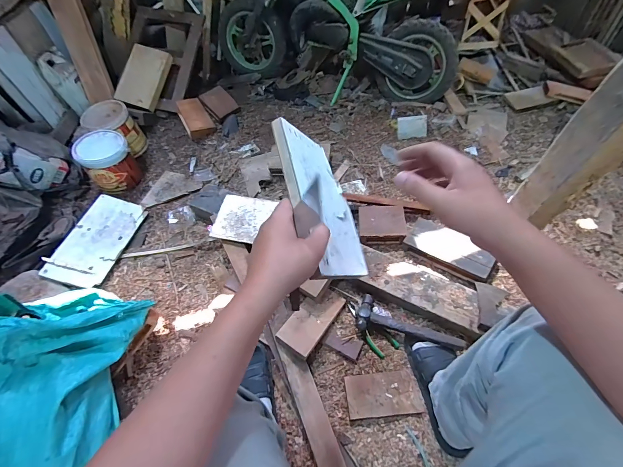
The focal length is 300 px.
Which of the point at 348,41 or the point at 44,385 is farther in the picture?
the point at 348,41

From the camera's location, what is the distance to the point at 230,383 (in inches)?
10.95

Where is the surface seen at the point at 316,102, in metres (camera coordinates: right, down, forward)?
(0.027, -0.674, 1.563)

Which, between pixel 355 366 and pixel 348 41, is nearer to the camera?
pixel 355 366

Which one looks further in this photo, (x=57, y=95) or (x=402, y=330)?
(x=57, y=95)

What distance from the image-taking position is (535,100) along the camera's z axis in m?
1.391

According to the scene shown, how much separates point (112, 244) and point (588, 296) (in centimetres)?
124.0

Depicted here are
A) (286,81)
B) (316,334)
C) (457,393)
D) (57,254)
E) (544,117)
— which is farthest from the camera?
(286,81)

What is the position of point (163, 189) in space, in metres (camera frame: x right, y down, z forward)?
(-0.597, -0.177, 1.225)

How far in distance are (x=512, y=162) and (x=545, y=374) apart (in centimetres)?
106.8

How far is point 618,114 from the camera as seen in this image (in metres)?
0.545

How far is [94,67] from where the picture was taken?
136.9 cm

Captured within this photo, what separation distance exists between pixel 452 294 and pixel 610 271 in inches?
18.62

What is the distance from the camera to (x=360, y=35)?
4.467 ft

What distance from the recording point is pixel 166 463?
0.239 m

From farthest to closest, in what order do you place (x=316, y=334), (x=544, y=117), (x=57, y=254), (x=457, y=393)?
(x=544, y=117), (x=57, y=254), (x=316, y=334), (x=457, y=393)

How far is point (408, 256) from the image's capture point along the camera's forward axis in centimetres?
99.5

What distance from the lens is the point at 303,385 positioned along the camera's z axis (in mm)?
765

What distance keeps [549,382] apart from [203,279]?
2.993 ft

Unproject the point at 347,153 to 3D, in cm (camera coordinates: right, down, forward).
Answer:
(15.1, -33.7, 127.4)

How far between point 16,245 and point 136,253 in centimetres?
39.6

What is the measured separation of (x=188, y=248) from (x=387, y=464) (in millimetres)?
866

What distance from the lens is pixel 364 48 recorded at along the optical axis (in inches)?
54.76
